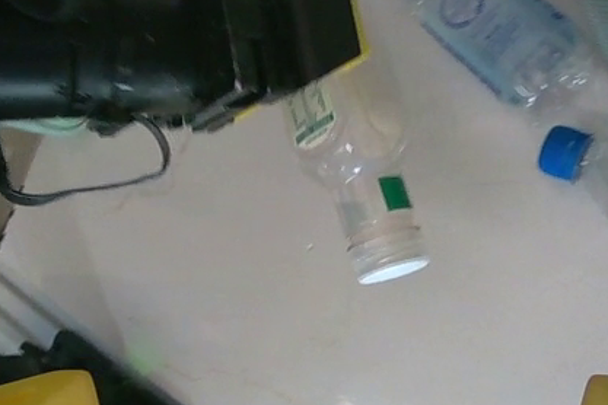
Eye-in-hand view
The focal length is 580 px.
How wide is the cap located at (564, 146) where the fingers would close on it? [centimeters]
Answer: 2.3
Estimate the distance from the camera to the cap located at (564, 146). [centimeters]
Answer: 32.2
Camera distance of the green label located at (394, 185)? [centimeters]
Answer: 29.2
